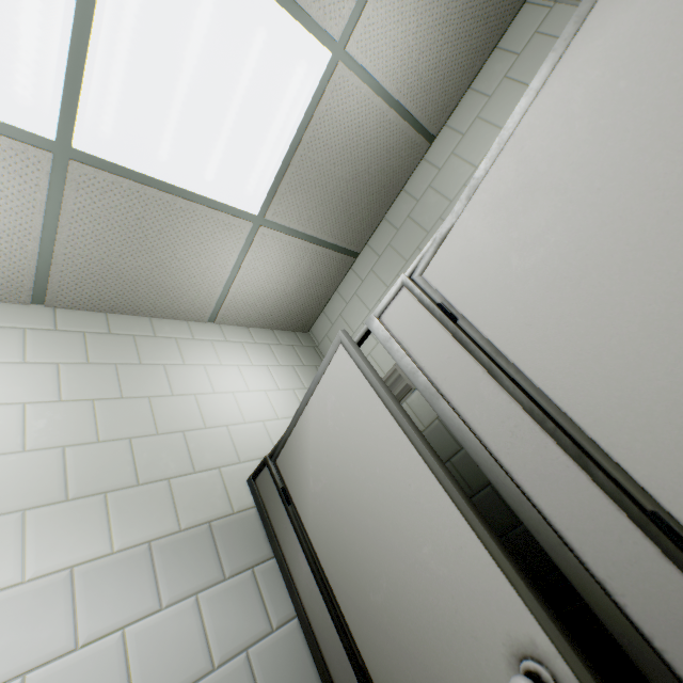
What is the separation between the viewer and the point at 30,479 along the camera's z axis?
1331 mm

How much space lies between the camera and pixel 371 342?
9.19 ft

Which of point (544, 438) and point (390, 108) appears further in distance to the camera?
point (390, 108)

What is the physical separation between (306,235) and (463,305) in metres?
1.76

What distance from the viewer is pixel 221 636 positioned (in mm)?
1292

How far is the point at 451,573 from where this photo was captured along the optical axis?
2.90 feet

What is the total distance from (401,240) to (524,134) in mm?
1814

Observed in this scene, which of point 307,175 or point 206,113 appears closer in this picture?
point 206,113

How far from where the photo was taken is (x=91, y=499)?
139 centimetres

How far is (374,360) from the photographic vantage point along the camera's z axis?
2773 mm

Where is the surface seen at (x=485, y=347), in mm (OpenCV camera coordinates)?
(409, 17, 973)

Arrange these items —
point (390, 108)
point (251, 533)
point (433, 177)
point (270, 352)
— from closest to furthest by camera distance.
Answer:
point (251, 533) < point (390, 108) < point (433, 177) < point (270, 352)

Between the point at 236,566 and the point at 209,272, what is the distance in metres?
1.73

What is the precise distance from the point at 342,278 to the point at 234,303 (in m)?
0.96

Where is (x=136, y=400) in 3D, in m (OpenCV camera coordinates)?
(-1.10, 0.32, 1.82)

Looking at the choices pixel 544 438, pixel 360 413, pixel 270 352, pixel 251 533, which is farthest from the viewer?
pixel 270 352

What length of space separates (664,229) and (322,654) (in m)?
1.73

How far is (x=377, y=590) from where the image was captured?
3.66 feet

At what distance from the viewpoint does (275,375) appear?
2.61 meters

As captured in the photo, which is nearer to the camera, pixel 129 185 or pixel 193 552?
pixel 193 552

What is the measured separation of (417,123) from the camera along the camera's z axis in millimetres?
2328

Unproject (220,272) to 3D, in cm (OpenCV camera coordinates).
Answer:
(-84, -48, 237)

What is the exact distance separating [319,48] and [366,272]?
4.92 feet
